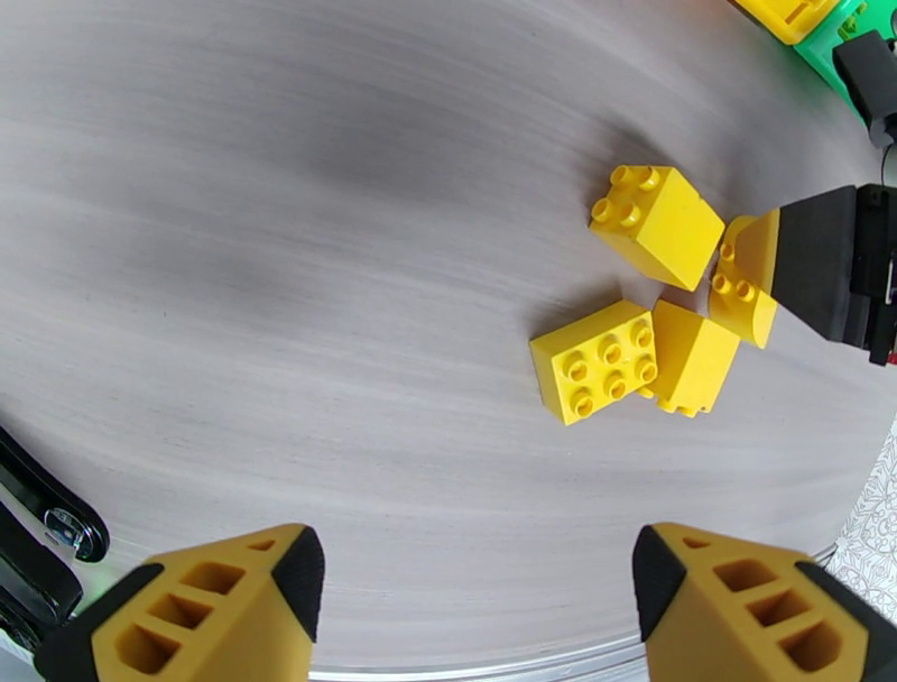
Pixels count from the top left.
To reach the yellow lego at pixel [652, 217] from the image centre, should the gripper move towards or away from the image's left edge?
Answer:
away from
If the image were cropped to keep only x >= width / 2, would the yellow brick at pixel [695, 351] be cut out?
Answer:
no
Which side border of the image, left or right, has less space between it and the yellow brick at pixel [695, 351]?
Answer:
right
